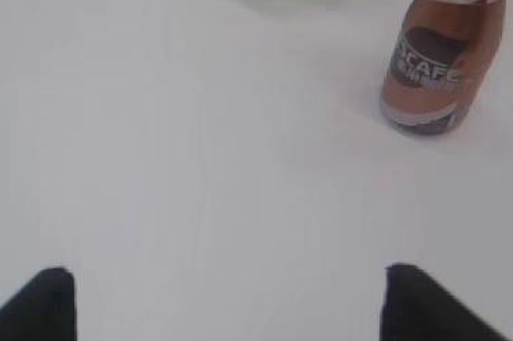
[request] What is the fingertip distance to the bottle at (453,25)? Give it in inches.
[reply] 11.6 in
